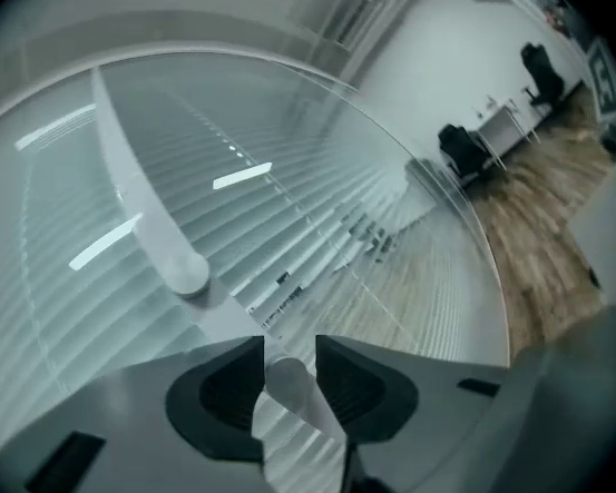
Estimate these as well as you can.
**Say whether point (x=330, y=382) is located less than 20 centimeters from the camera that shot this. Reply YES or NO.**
YES

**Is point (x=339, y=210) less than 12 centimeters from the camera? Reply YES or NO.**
NO

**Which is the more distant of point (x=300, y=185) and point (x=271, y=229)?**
Point (x=300, y=185)

